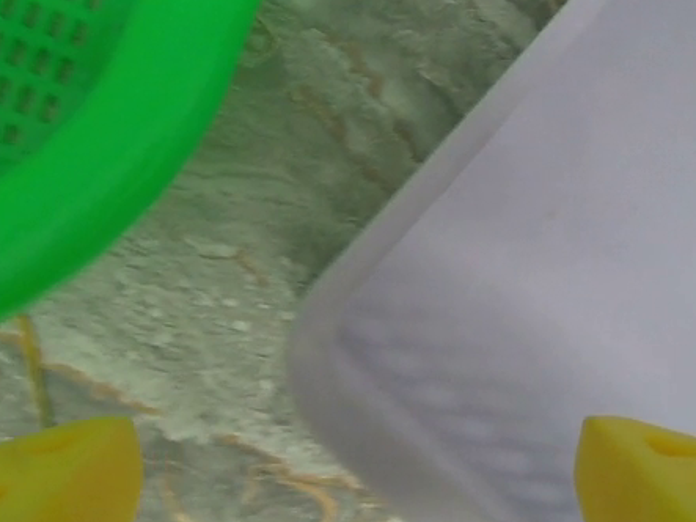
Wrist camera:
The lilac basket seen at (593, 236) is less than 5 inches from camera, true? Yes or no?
no
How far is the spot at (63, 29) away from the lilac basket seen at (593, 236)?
around 7.0 inches
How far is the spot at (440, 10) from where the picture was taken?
around 7.8 inches
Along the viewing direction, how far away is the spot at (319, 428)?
around 7.4 inches
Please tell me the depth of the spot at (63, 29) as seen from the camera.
around 6.7 inches
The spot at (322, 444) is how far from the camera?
around 7.4 inches
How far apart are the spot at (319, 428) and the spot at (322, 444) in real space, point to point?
around 0.2 inches
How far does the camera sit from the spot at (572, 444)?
around 8.0 inches
